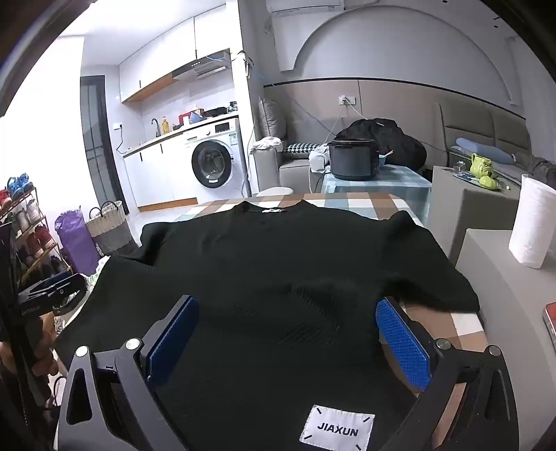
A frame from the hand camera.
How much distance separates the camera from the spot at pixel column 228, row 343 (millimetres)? 211
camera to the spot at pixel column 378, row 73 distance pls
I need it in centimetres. 184.5
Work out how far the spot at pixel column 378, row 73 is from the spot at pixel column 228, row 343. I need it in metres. 2.994
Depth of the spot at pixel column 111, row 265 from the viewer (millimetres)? 319
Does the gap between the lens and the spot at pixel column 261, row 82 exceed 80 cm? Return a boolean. True
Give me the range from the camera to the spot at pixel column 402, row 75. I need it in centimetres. 178.9
